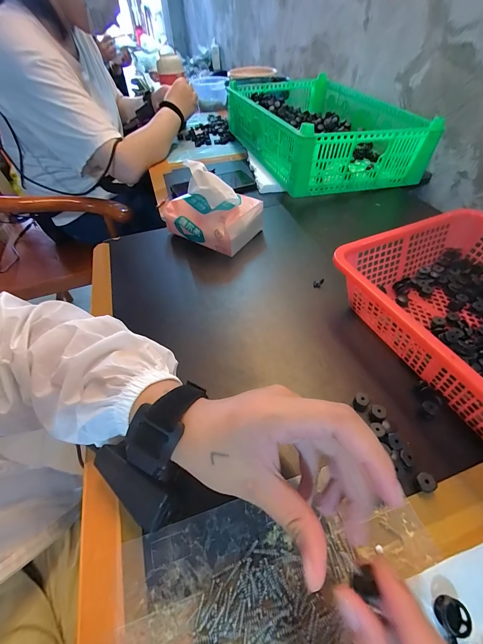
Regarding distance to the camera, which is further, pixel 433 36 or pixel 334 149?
pixel 433 36

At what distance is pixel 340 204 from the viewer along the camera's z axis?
0.525 m

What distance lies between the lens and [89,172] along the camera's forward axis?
28.19 inches

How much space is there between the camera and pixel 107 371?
0.222 meters

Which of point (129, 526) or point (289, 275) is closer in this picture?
point (129, 526)

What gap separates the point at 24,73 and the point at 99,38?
99.5 cm

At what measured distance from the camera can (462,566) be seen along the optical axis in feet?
0.608

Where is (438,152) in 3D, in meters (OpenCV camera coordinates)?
(0.414, -0.356, 0.577)

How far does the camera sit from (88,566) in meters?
0.196

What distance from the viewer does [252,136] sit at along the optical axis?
26.68 inches

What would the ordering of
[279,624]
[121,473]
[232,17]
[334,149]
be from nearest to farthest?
[279,624] < [121,473] < [334,149] < [232,17]

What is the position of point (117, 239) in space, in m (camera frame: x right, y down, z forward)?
(-0.215, -0.142, 0.477)

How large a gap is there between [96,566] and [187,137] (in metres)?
0.937

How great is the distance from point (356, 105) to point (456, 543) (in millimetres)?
870

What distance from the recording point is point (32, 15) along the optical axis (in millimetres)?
531

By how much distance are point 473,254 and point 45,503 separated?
1.936 ft

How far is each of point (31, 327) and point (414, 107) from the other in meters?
0.834

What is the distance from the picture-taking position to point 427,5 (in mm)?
531

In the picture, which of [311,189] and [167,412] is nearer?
[167,412]

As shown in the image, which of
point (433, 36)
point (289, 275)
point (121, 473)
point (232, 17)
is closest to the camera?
point (121, 473)

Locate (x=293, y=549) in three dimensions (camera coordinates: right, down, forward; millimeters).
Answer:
(37, 163, 197)

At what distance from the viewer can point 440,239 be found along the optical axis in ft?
1.183

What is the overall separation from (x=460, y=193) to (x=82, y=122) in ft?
2.651
